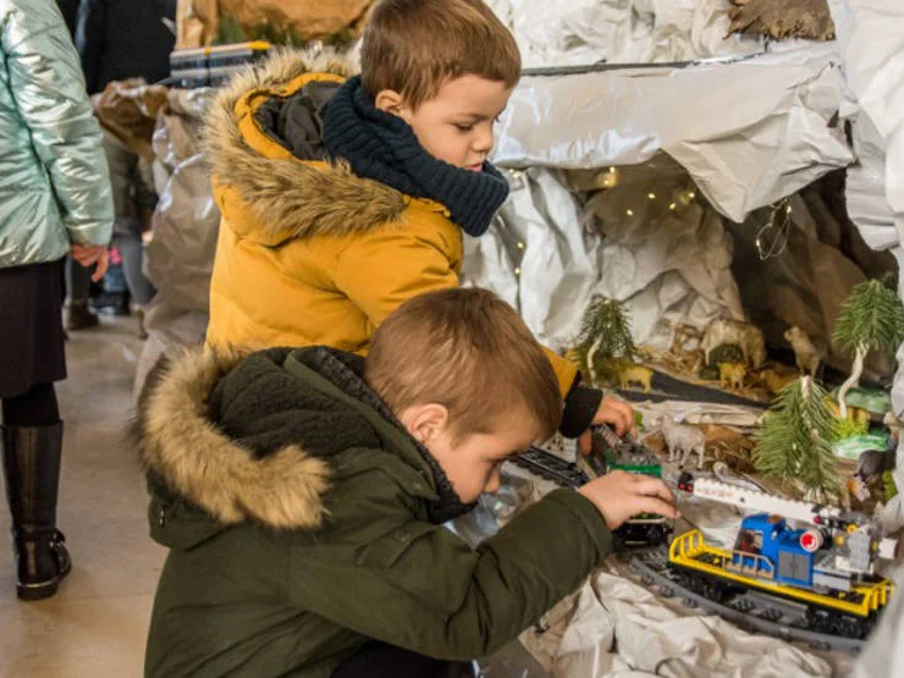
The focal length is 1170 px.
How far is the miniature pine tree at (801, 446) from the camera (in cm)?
164.8
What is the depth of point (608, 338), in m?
2.271
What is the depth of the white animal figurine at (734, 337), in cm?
228.9
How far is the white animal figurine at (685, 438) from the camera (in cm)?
184.8
